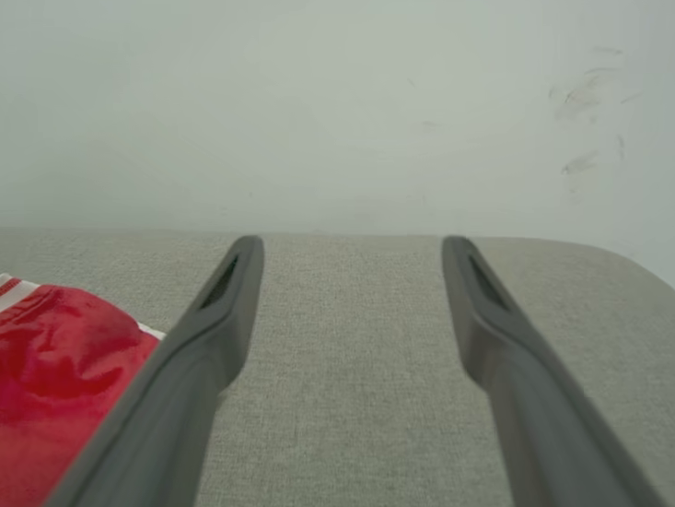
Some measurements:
**Question:** Is it point (135, 50) or point (335, 463) that's closer to the camera?
A) point (335, 463)
B) point (135, 50)
**Answer:** A

**Question:** How far into the scene is point (275, 1), counting from the camera?
A) 70.0 centimetres
B) 48.5 centimetres
**Answer:** B

**Question:** How distant is point (335, 463) from point (135, 50)?
A) 6.2 centimetres
B) 50.2 centimetres
C) 12.5 centimetres
D) 25.1 centimetres
**Answer:** B

**Question:** Say the depth of point (533, 23).
A) 49.6 centimetres
B) 79.2 centimetres
C) 126.5 centimetres
**Answer:** A

**Question:** what is distance of point (40, 93) to the camera
A) 53.5 centimetres
B) 32.4 centimetres
**Answer:** A

**Question:** Is distance camera to point (632, 226) smaller than 140 centimetres?
A) Yes
B) No
**Answer:** A

